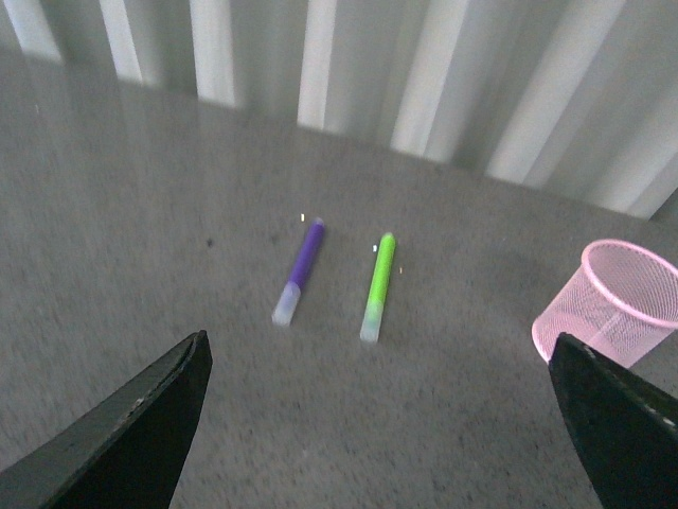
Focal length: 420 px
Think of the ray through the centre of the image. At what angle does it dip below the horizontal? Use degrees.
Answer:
42
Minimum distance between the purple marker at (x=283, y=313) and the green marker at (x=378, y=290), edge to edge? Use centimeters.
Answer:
5.8
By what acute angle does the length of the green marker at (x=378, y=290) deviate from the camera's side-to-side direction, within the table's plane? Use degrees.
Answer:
79
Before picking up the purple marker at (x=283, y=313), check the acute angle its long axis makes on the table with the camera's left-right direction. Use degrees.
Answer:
77
